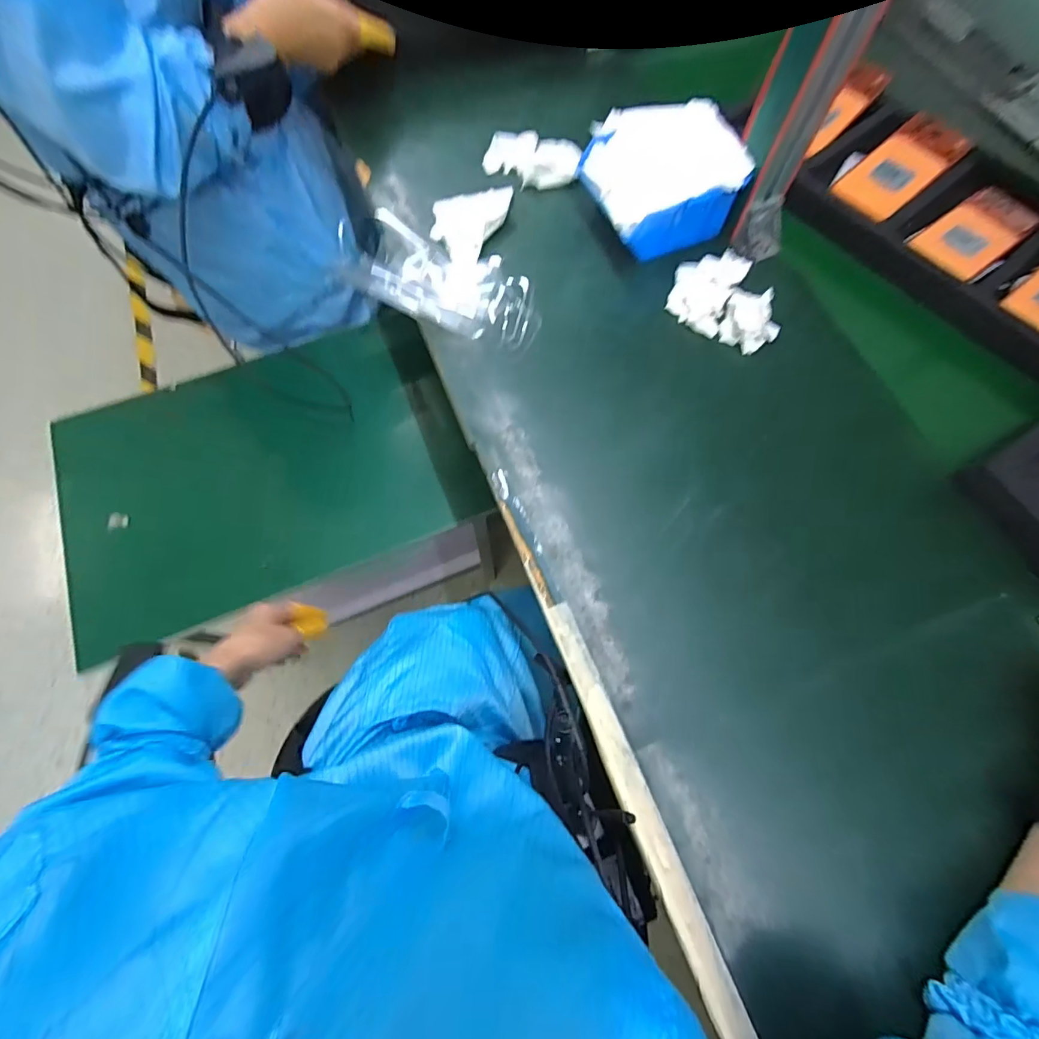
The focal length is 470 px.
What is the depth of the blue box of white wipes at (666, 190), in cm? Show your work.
Endpoints: (613, 108), (706, 242)
Physical size ≈ 17.0 cm
Size in pixels = sqrt((706 - 613)^2 + (242 - 108)^2) = 163 px
Depth = focal length * physical size / size in pixels = 470 * 17.0 / 163 = 49.0 cm
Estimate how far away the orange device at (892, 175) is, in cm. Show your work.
Endpoints: (854, 209), (950, 129)
Physical size ≈ 13.8 cm
Size in pixels = sqrt((950 - 854)^2 + (209 - 129)^2) = 125 px
Depth = focal length * physical size / size in pixels = 470 * 13.8 / 125 = 51.9 cm
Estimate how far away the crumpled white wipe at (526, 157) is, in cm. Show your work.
Endpoints: (486, 149), (577, 173)
Physical size ≈ 10.9 cm
Size in pixels = sqrt((577 - 486)^2 + (173 - 149)^2) = 94 px
Depth = focal length * physical size / size in pixels = 470 * 10.9 / 94 = 54.5 cm
